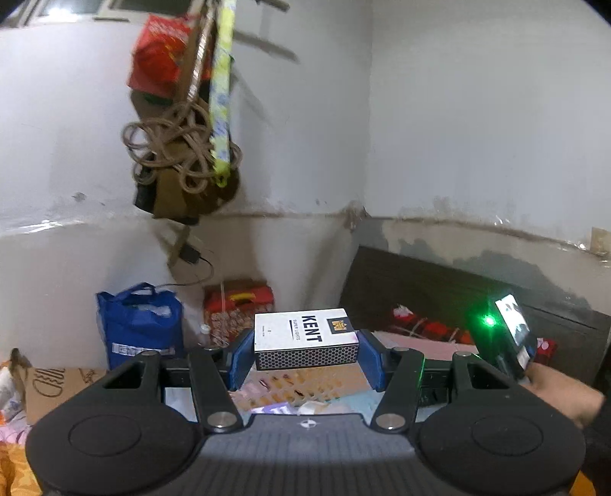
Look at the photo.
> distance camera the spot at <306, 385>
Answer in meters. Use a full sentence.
The spot at <306, 385> has a depth from the camera of 0.351m.
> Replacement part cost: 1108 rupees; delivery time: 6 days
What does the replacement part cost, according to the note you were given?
1108 rupees
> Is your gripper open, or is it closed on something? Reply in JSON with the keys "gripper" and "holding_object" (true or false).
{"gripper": "closed on an object", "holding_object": true}
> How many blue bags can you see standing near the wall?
One blue bag
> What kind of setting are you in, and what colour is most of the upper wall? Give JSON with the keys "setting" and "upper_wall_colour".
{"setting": "indoor room", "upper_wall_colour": "white"}
